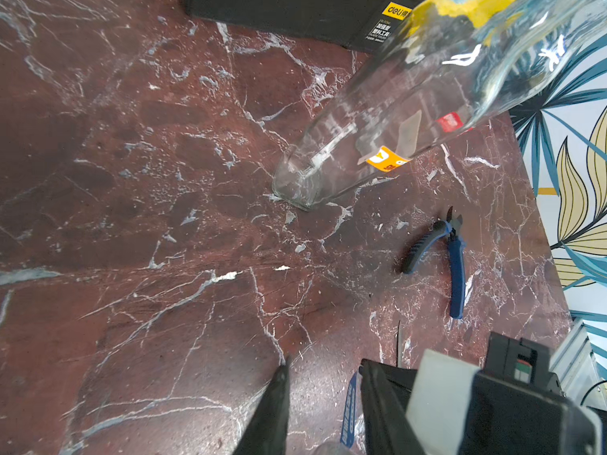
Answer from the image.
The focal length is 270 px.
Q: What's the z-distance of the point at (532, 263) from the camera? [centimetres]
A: Approx. 51.8 cm
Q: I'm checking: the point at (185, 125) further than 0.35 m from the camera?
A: Nope
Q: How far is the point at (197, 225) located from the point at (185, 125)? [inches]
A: Approx. 3.4 in
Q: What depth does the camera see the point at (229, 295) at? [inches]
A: Approx. 9.6 in
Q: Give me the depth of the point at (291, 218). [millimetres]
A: Approx. 284 mm
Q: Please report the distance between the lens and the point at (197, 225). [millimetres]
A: Approx. 242 mm
